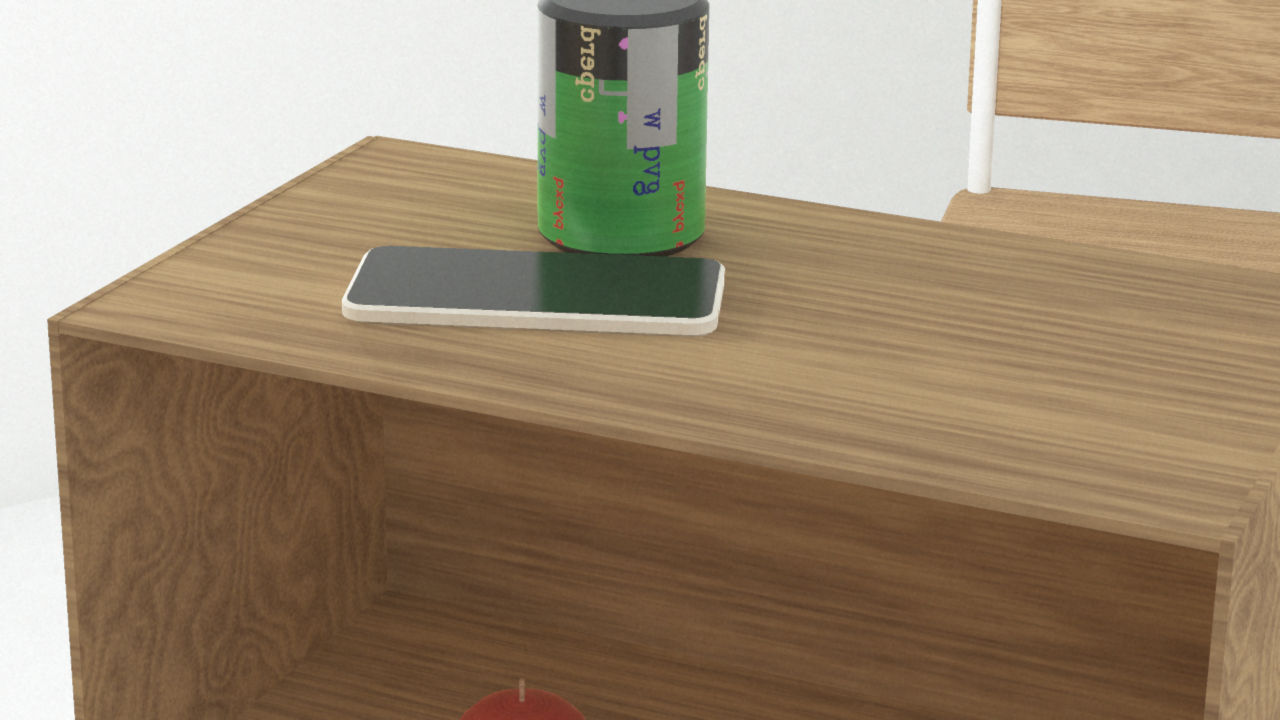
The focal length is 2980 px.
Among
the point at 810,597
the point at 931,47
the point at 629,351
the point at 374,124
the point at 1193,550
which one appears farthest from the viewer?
the point at 931,47

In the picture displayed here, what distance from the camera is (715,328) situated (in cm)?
121.3

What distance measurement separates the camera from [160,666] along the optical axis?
1338 millimetres

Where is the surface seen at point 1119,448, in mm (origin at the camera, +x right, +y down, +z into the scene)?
(179, 33, 1110)

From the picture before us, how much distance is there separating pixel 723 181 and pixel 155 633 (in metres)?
2.97

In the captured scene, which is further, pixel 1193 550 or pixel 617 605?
pixel 617 605

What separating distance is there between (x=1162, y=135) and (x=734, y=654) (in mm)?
3336

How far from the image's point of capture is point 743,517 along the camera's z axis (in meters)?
1.44

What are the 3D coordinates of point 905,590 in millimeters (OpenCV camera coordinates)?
(126, 109, 1412)

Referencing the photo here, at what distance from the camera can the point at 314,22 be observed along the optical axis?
3829mm

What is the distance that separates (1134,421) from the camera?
1.13 m

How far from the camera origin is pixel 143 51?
3.72m

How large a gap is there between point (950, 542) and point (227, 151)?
8.362 ft

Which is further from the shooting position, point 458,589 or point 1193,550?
point 458,589

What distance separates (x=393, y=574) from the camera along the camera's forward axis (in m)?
1.53

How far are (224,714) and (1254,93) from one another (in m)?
2.33

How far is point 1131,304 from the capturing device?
49.16 inches

